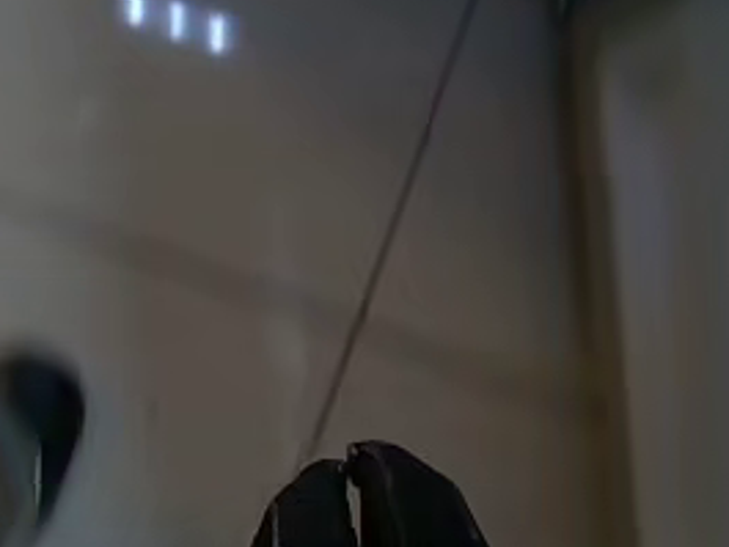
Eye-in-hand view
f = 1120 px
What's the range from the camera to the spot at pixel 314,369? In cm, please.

It's 65.7 cm away.

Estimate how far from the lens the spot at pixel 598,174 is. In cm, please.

Somewhere near 64.3 cm.

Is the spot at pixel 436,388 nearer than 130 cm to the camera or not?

yes

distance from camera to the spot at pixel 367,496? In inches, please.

Its depth is about 3.6 in.

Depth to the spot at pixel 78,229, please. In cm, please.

It's roughly 62.9 cm from the lens.

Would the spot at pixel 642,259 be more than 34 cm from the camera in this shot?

yes

